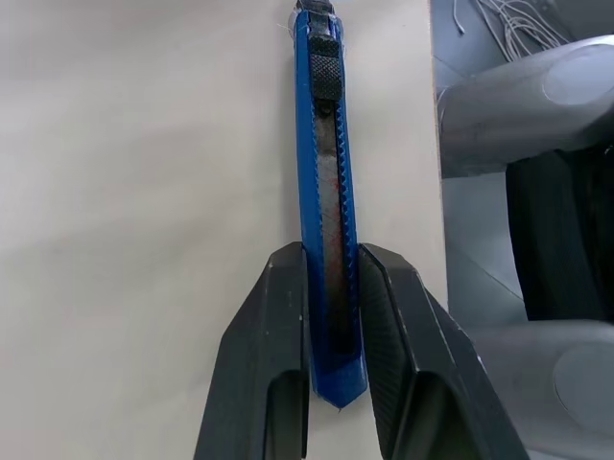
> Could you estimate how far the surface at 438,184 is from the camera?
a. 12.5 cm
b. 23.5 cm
a.
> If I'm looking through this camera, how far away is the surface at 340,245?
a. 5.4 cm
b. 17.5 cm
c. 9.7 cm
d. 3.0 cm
c.
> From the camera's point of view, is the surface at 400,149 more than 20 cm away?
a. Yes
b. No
b.
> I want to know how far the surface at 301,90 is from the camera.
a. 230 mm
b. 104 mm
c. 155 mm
b.
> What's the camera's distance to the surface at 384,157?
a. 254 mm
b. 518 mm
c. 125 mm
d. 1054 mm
c.
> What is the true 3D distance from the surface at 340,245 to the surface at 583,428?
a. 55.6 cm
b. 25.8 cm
b.
